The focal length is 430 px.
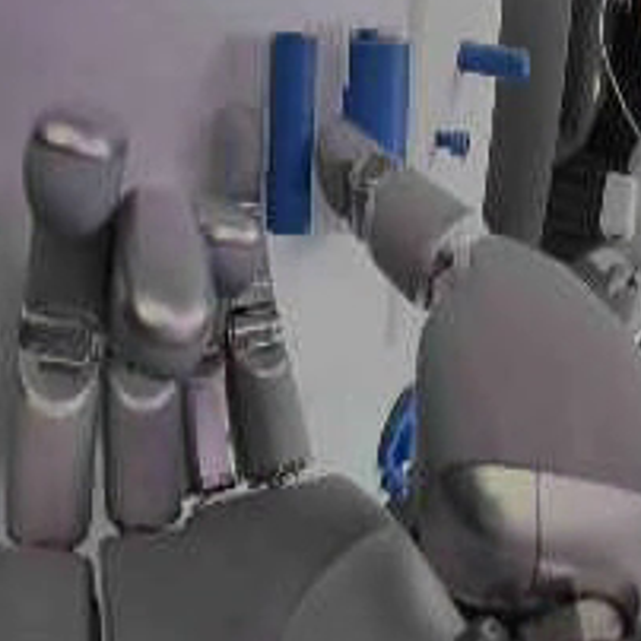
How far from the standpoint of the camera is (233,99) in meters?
0.124

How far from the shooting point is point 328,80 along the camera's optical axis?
6.01 inches

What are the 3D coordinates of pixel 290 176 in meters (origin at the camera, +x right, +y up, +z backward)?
(-0.010, 0.038, -0.137)

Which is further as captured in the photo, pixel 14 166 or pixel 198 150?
pixel 198 150

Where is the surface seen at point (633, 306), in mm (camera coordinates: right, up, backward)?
(303, 1, -351)

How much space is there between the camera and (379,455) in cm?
31.3

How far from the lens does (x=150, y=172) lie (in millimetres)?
112

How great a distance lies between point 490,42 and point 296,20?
206mm

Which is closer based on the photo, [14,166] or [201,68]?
[14,166]

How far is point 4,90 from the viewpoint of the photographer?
0.246 ft

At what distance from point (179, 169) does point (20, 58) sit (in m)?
0.052

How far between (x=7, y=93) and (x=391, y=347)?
23.6cm

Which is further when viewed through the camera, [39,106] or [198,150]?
[198,150]

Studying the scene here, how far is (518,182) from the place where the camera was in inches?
17.83

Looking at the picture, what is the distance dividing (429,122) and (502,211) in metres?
0.242

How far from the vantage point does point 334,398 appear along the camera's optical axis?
0.764 ft

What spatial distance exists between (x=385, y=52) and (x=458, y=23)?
127 mm

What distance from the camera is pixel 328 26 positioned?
0.144 meters

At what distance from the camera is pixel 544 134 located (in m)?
0.518

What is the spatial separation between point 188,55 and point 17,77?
0.160 feet

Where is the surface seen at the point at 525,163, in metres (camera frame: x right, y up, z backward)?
(0.247, 0.144, -0.461)
